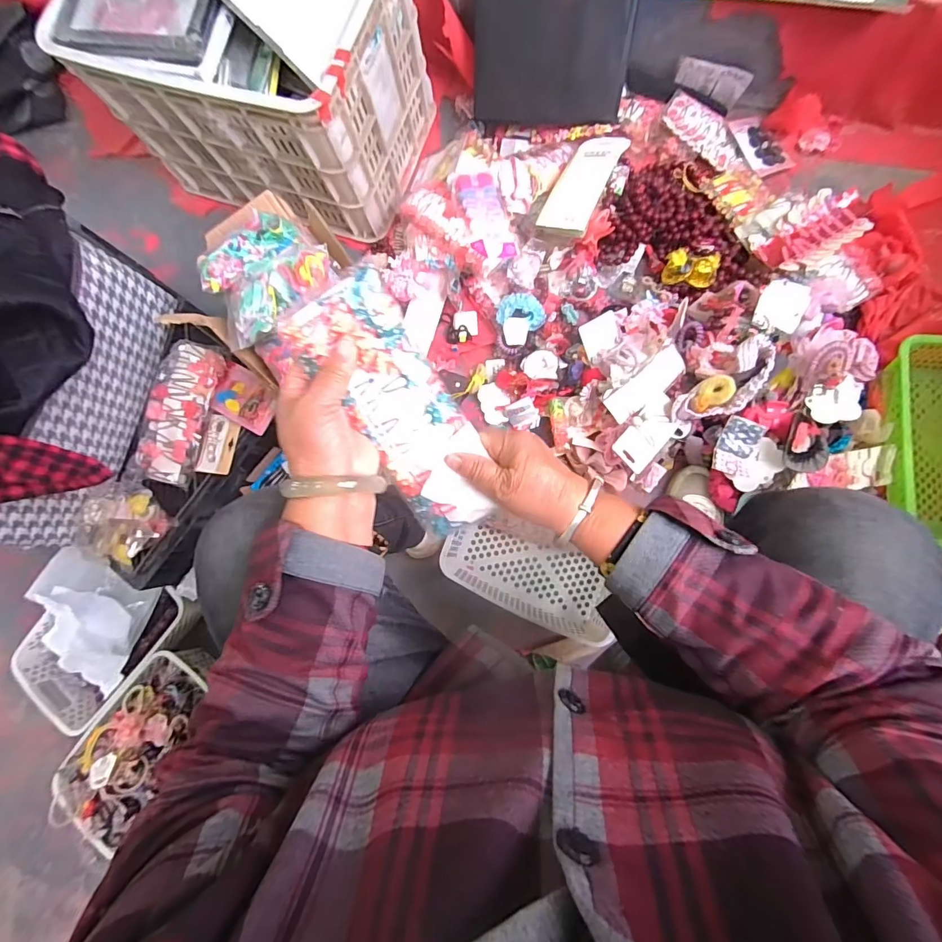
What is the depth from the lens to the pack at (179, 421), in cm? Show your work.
Edge pixels: (200, 345), (152, 480)
Physical size parallel to the image plane ≈ 21.9 cm
Size in the image = √((200 - 152)² + (480 - 345)²) = 143 px
Focal length ≈ 450 px
Depth = focal length · physical size / size in the image = 450 · 21.9 / 143 = 68.9 cm
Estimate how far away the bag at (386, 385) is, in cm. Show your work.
Edge pixels: (320, 294), (473, 524)
Physical size parallel to the image plane ≈ 21.8 cm
Size in the image = √((473 - 320)² + (524 - 294)²) = 276 px
Depth = focal length · physical size / size in the image = 450 · 21.8 / 276 = 35.5 cm
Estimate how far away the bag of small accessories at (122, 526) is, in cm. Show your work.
Edge pixels: (89, 551), (151, 491)
Physical size parallel to the image plane ≈ 12.5 cm
Size in the image = √((151 - 89)² + (551 - 491)²) = 86 px
Depth = focal length · physical size / size in the image = 450 · 12.5 / 86 = 65.4 cm
